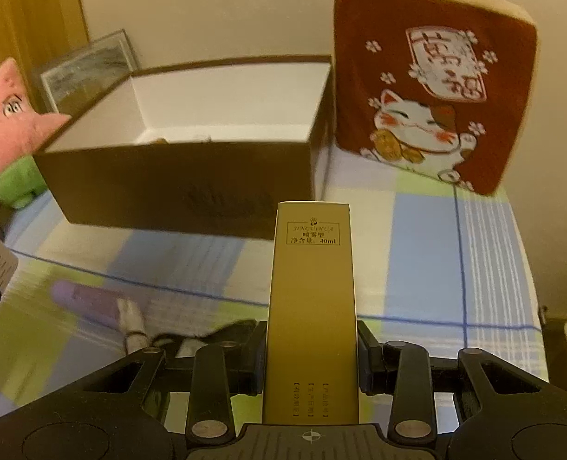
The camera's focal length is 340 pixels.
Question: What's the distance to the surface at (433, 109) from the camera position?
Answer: Approximately 35.0 cm.

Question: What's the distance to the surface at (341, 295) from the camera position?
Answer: Approximately 12.7 cm.

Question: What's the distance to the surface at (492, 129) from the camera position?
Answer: Approximately 32.0 cm.

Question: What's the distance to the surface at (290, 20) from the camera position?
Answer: Approximately 54.3 cm.

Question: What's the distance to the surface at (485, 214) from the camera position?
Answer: Approximately 35.7 cm.

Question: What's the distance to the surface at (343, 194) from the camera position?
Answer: Approximately 40.1 cm.

